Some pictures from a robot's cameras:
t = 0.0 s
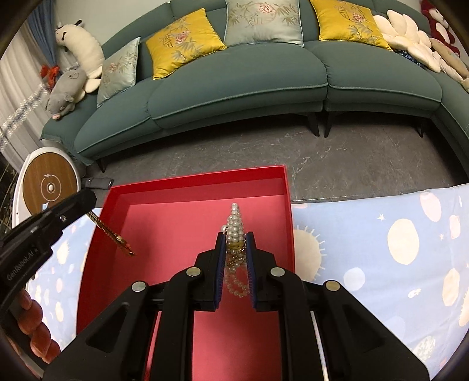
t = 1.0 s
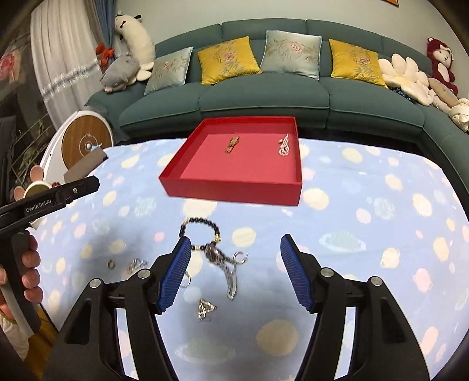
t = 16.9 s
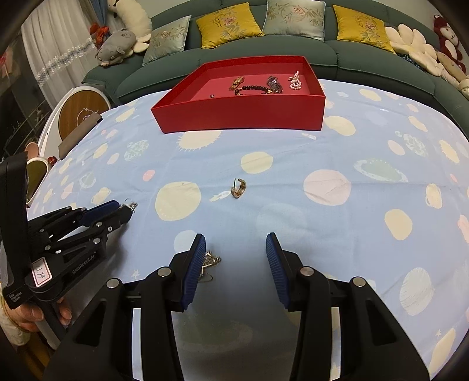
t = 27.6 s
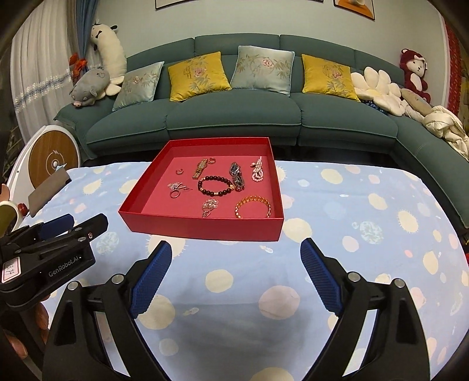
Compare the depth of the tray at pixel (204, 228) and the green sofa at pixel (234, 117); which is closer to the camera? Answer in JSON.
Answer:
{"value": "tray"}
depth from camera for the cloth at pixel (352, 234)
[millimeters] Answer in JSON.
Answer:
{"value_mm": 234}
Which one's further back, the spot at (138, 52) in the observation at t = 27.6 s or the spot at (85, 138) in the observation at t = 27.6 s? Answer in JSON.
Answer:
{"value": "spot at (138, 52) in the observation at t = 27.6 s"}
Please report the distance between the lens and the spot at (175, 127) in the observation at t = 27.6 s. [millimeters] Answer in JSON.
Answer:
{"value_mm": 867}
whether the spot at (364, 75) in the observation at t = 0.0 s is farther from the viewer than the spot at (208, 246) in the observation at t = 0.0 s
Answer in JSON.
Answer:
{"value": true}
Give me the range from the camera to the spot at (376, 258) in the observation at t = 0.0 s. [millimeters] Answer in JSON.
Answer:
{"value_mm": 129}
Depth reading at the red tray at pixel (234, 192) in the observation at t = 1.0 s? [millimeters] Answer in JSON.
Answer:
{"value_mm": 280}
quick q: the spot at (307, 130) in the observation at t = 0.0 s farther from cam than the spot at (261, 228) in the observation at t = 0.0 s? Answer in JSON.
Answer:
{"value": true}
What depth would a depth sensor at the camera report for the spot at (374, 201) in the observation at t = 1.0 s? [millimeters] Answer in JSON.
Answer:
{"value_mm": 248}
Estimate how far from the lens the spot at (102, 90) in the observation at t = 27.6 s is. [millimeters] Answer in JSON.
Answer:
{"value_mm": 981}
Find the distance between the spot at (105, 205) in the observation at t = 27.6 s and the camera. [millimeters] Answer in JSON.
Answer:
{"value_mm": 313}
